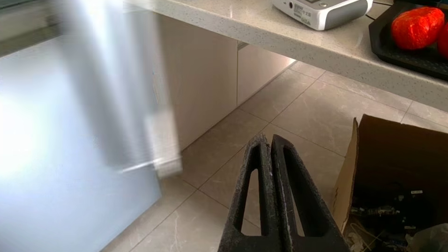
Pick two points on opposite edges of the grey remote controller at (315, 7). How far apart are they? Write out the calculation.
Physical size ≈ 19.3 cm
Edge pixels: (276, 7), (370, 7)
Apparent size = 370 - 276 = 94 px
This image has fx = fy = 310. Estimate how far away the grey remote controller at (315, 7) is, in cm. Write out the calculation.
Depth = focal length * physical size / apparent size = 310 * 19.3 / 94 = 63.6 cm
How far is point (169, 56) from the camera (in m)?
1.124
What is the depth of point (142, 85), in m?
1.006
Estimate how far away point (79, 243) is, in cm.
104.5
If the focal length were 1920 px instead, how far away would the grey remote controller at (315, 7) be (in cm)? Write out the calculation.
Depth = focal length * physical size / apparent size = 1920 * 19.3 / 94 = 394.2 cm
